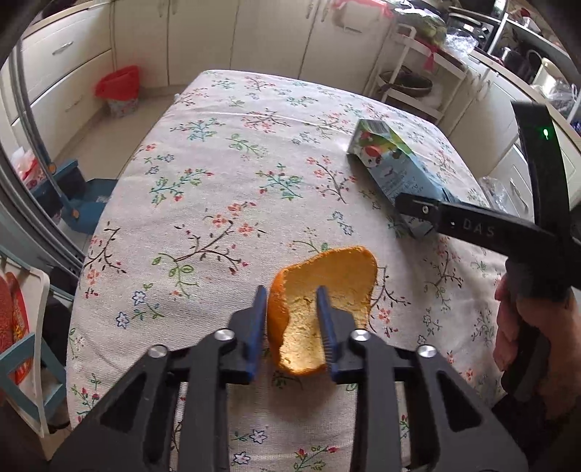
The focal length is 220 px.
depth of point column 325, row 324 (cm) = 8.5
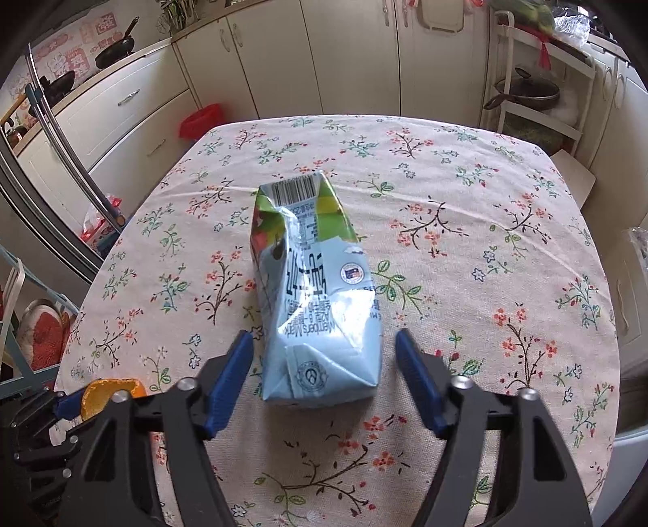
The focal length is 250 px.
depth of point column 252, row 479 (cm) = 9.2
